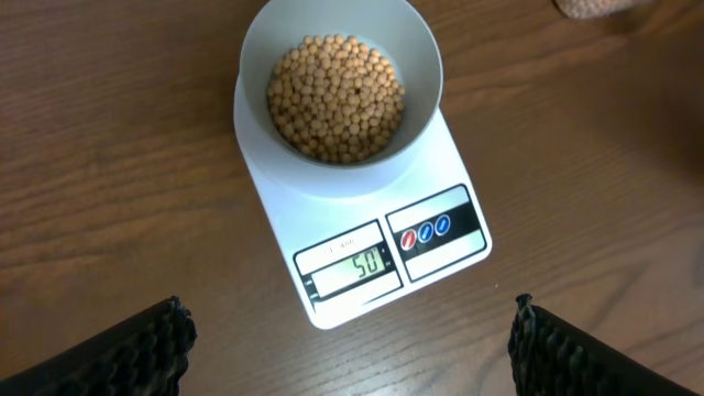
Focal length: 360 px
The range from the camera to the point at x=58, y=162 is 265 mm.
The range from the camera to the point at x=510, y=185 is 302 mm.
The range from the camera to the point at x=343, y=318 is 260 mm.
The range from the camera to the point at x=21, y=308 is 252 mm.
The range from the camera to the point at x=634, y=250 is 309 mm.
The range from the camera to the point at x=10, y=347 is 248 mm.
